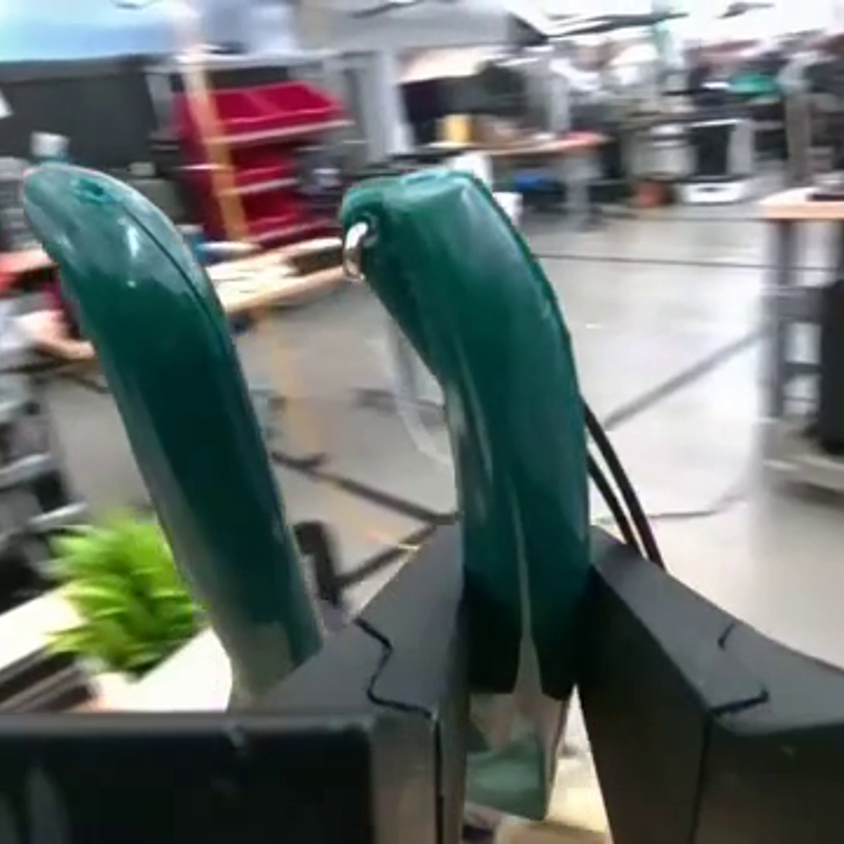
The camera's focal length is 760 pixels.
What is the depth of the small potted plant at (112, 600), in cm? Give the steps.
Real size ~ 10.4 cm
Edges: (78, 531), (148, 671)
Size in pixels = sqrt((148 - 78)**2 + (671 - 531)**2) = 157 px
Depth = focal length * real size / size in pixels = 760 * 10.4 / 157 = 50.3 cm
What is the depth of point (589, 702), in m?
0.09
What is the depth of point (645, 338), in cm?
393.5
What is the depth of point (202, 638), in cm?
51.6
